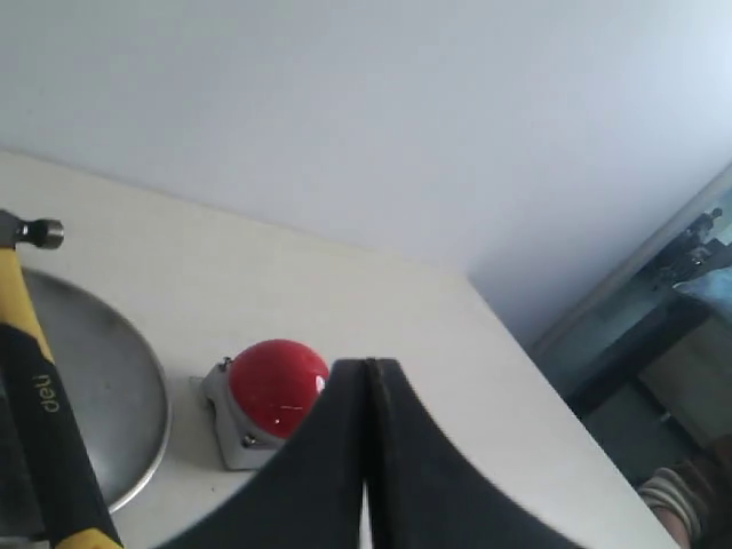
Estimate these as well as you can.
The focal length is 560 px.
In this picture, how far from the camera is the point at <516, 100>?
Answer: Around 0.783 metres.
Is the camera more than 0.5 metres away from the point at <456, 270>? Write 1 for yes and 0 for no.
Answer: 1
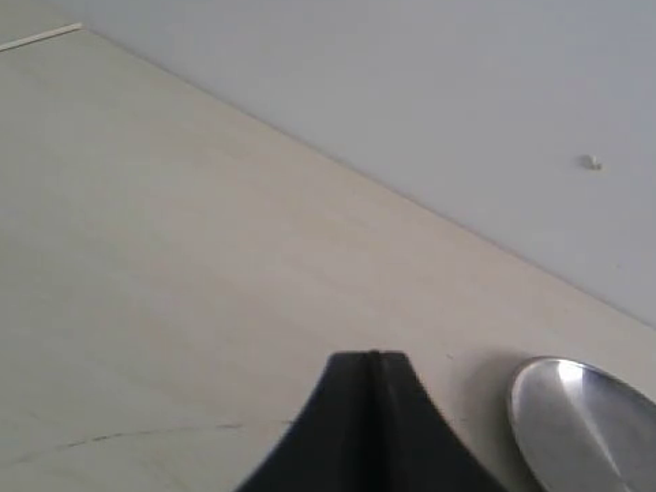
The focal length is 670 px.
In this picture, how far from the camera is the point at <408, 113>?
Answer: Around 0.651 metres.
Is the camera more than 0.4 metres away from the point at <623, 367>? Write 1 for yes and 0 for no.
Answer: 1
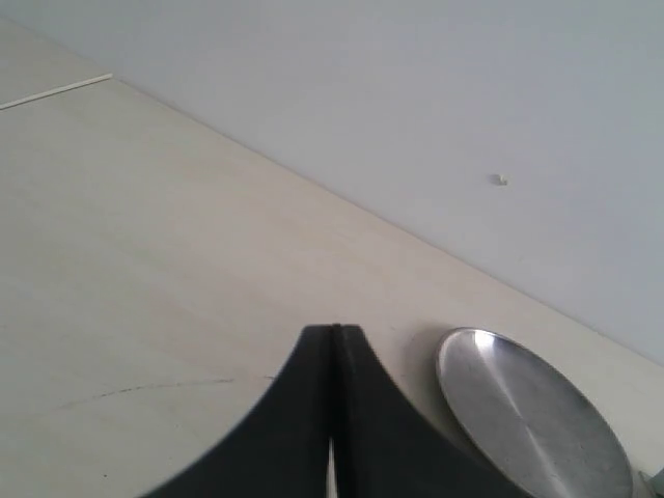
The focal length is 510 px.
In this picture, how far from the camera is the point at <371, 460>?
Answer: Around 0.066 metres.
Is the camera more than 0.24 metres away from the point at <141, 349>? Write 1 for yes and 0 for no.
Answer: 1
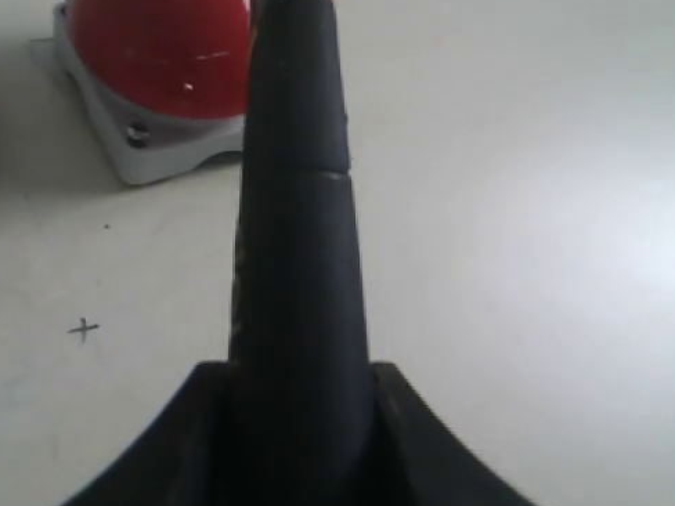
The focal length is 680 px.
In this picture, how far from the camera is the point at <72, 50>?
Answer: Around 0.265 metres.
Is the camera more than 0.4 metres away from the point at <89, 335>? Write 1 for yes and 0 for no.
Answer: 0
